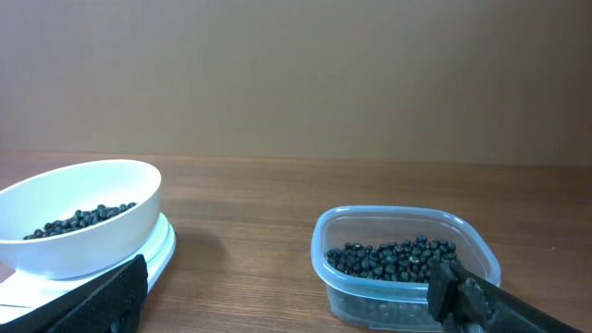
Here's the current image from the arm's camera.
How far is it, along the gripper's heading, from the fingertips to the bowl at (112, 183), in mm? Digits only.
271
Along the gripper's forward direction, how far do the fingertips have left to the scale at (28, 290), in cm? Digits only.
14.4
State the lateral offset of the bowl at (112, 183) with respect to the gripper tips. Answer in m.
left 0.238
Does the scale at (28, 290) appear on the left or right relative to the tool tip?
left
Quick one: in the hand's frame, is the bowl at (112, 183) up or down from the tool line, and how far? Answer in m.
down 0.112
